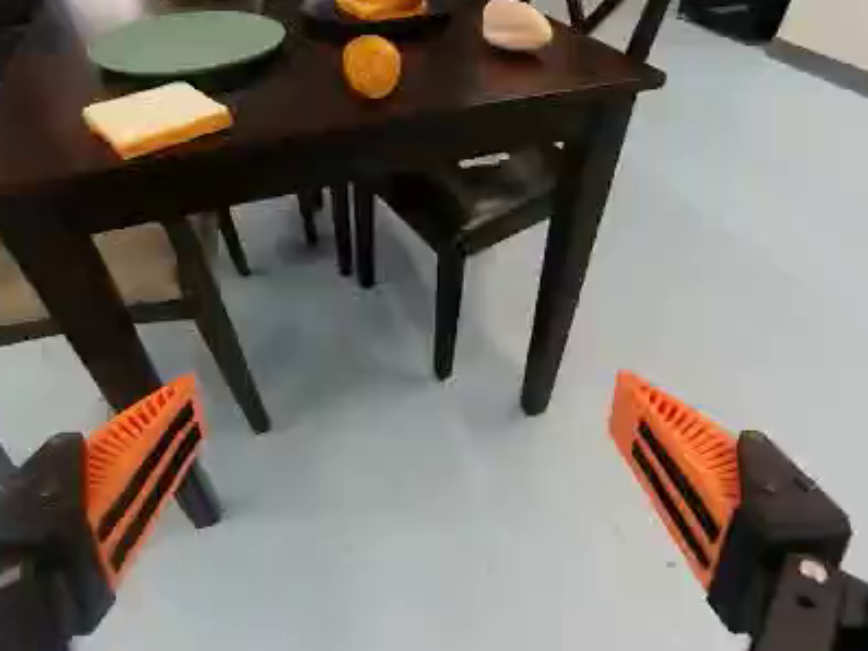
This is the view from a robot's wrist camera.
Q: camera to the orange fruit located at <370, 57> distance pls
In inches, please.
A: around 22.5 in
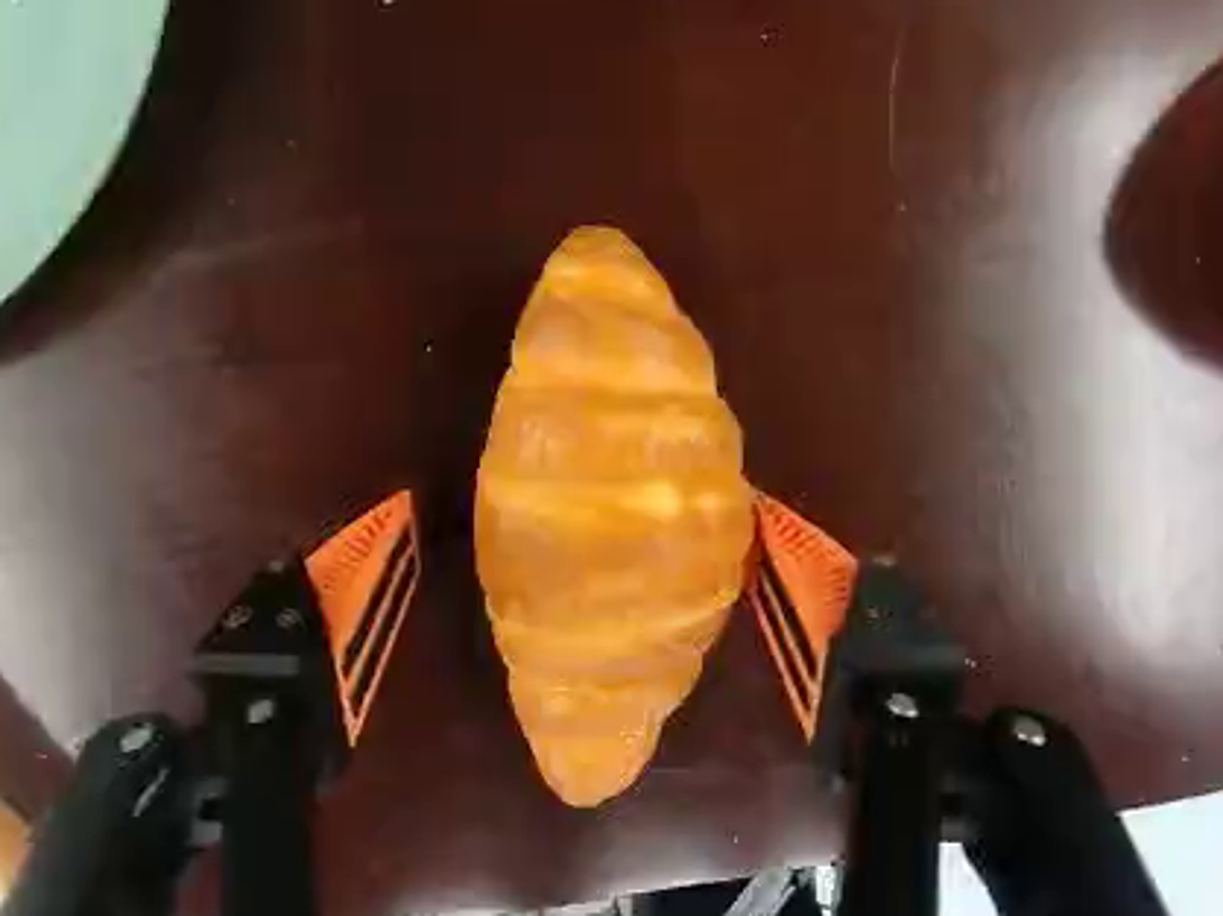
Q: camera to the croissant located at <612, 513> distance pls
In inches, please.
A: around 5.8 in
